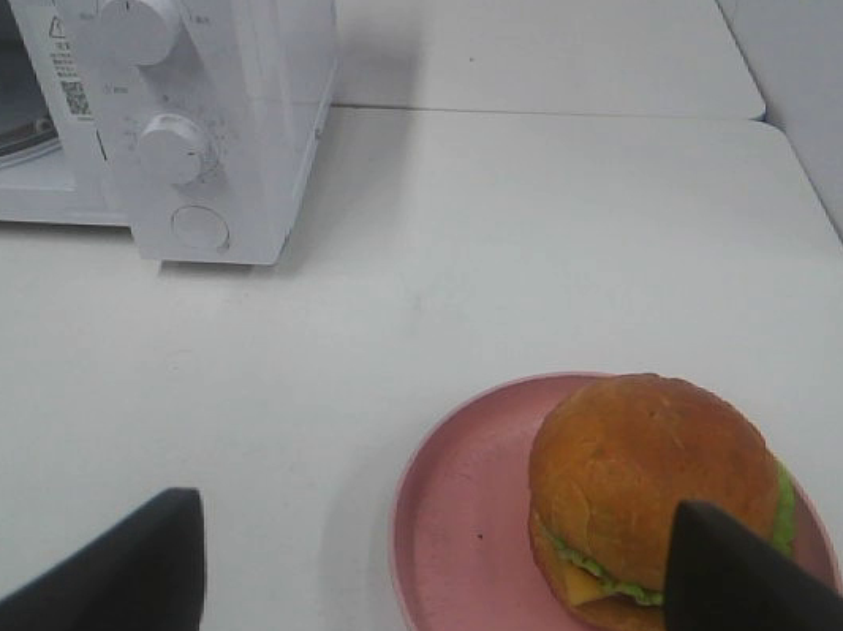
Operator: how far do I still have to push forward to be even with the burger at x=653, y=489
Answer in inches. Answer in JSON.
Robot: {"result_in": 6.4}
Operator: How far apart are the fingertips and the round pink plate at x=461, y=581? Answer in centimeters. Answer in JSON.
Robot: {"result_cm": 27.1}
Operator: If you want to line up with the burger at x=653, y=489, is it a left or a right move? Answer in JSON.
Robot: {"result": "right"}
